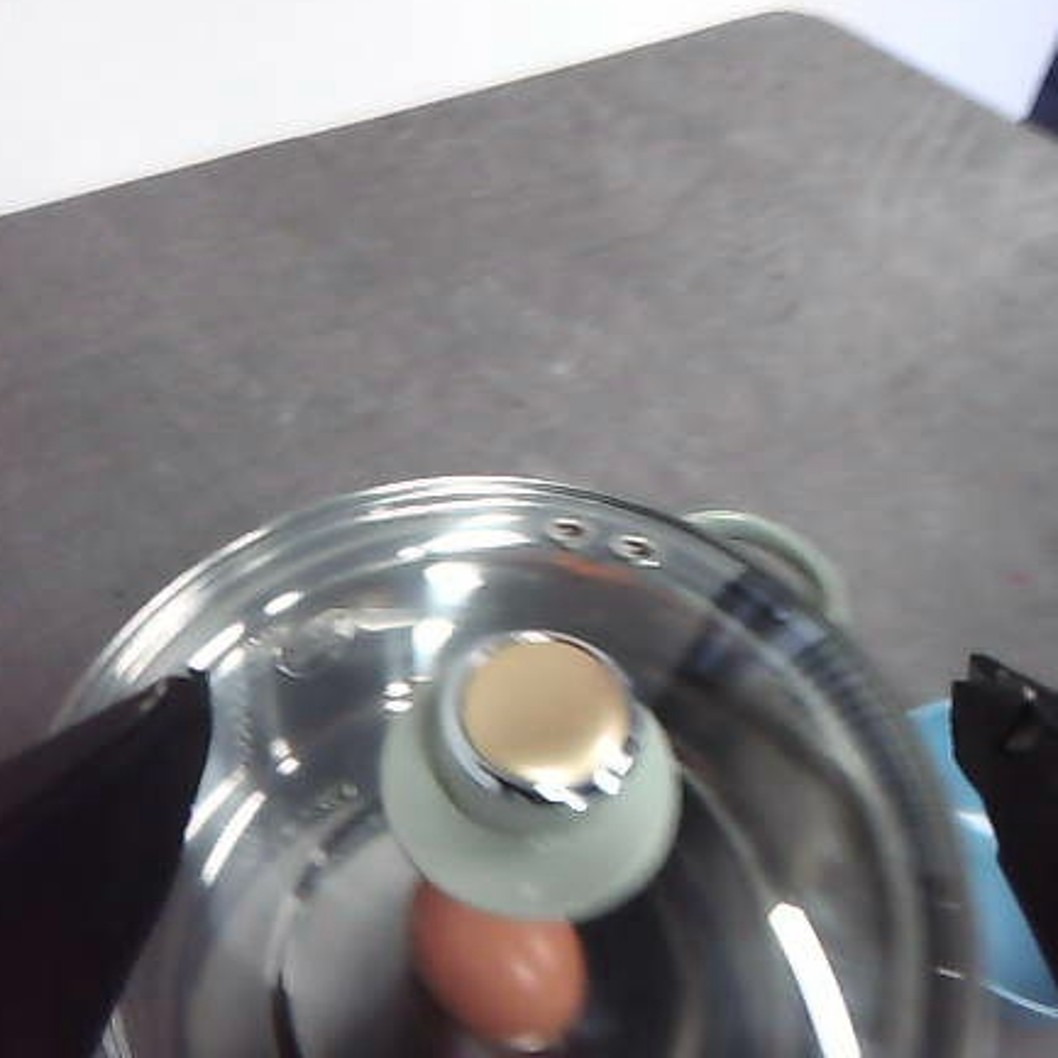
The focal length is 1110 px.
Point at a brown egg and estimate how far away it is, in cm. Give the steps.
Pixel: (507, 978)
Edge pixels: (414, 949), (584, 997)
Span in the image = √((584 − 414)² + (997 − 949)²) = 177 px
Real span ≈ 5.3 cm
Depth = focal length × real span / span in the image = 1110 × 5.3 / 177 = 33.2 cm
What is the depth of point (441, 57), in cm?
79.9
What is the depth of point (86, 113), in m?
0.651
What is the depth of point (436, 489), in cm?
36.5
